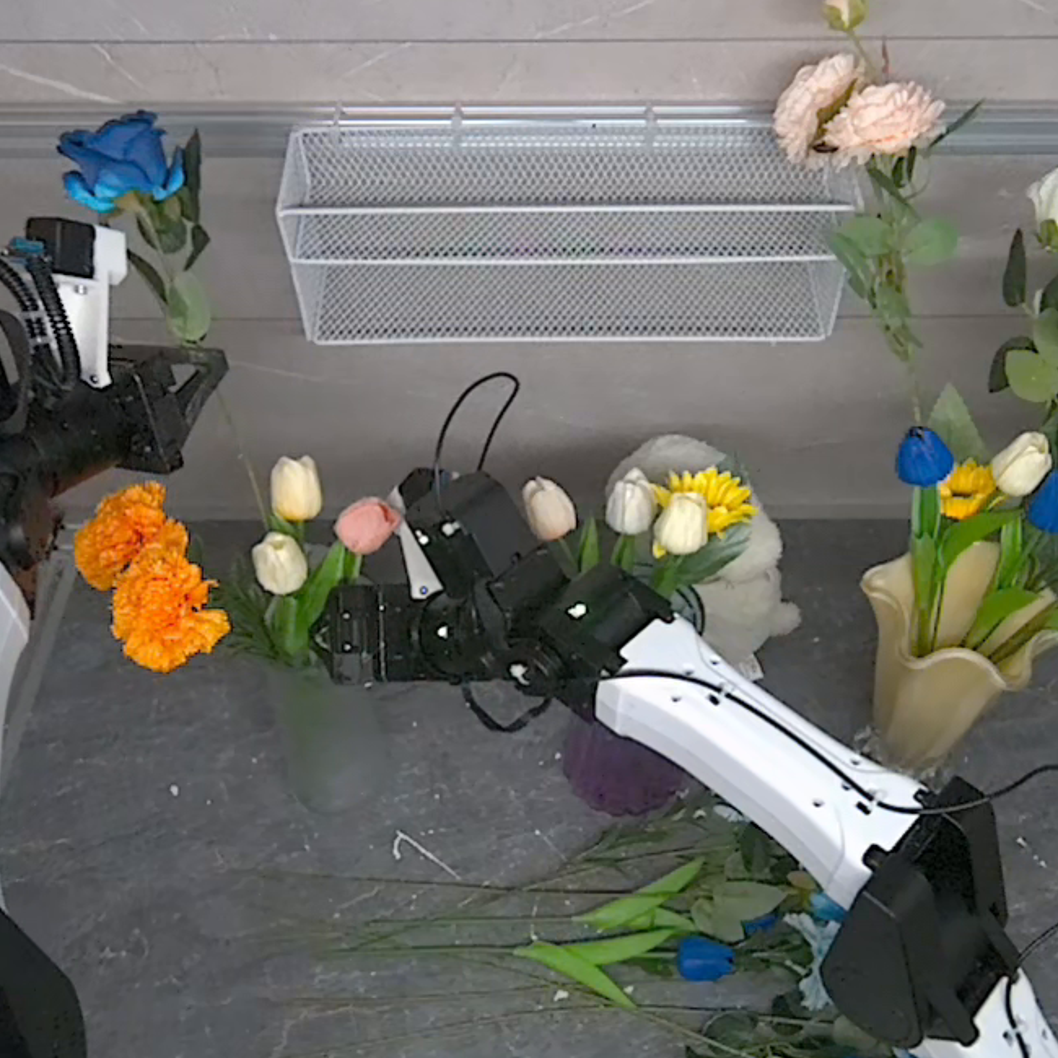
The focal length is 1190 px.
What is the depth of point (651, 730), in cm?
65.6
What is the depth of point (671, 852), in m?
0.977
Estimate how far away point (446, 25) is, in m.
0.886
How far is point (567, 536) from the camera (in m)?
0.850
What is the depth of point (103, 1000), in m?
0.909
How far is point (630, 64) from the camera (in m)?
0.906
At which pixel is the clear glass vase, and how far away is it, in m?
(339, 741), 1.044 m
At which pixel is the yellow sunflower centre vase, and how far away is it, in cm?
(730, 502), 85.1 cm
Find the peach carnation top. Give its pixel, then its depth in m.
(824, 108), 0.822 m
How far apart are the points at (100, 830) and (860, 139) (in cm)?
80.1
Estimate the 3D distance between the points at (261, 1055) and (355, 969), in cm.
9.2
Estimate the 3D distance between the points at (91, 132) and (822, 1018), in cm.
76.4
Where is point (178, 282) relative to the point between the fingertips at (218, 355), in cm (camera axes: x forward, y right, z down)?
-4.3, -1.3, -3.6
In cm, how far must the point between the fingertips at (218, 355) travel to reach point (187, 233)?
8.2
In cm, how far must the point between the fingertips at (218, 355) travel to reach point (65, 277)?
12.8
